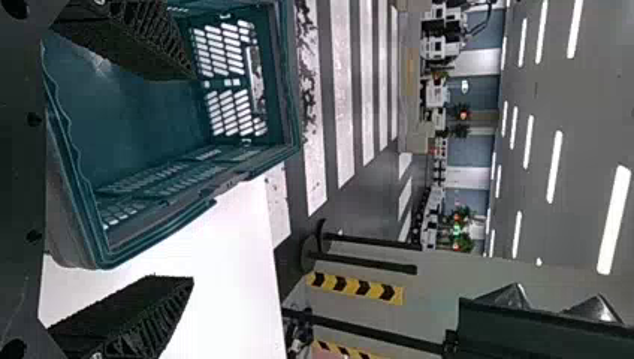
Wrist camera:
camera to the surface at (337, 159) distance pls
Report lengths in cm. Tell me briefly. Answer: Approximately 327 cm.
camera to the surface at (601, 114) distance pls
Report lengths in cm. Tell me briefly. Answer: Approximately 384 cm.
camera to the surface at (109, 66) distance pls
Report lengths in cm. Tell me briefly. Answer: Approximately 36 cm.
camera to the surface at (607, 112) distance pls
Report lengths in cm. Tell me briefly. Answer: Approximately 370 cm.
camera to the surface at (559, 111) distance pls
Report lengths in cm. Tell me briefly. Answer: Approximately 537 cm.
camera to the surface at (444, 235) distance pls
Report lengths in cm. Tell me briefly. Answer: Approximately 1038 cm.
